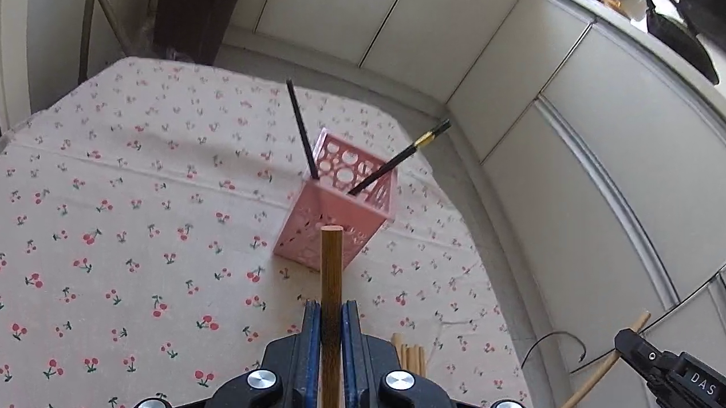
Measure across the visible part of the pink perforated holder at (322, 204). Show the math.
True size ≈ 7.0 cm
Opposite edges: (299, 191), (382, 224)
Apparent size = √((382 - 299)² + (224 - 191)²) = 89 px
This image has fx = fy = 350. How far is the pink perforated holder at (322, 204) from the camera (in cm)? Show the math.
Distance from the camera = focal length × true size / apparent size = 350 × 7.0 / 89 = 27.5 cm
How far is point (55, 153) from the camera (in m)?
0.281
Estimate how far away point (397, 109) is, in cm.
131.1
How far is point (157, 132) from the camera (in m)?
0.355
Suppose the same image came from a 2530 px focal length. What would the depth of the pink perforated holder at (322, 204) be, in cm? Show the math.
Distance from the camera = focal length × true size / apparent size = 2530 × 7.0 / 89 = 199.0 cm
